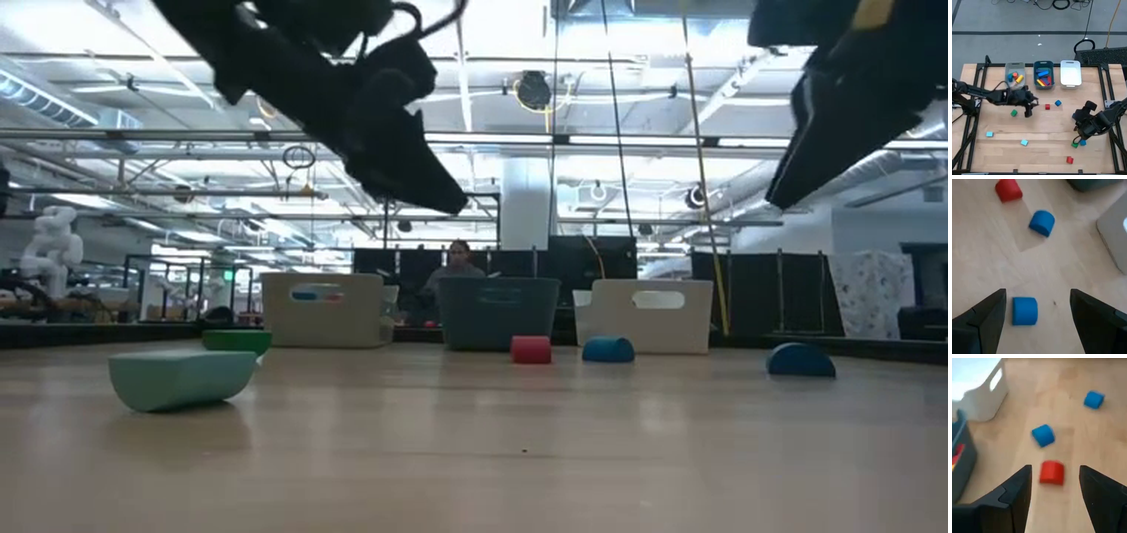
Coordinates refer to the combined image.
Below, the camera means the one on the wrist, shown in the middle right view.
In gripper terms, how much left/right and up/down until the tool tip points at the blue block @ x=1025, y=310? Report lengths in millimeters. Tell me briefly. That's 8 millimetres left and 64 millimetres down.
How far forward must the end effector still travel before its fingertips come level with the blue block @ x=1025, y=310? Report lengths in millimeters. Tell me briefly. 69 millimetres ahead.
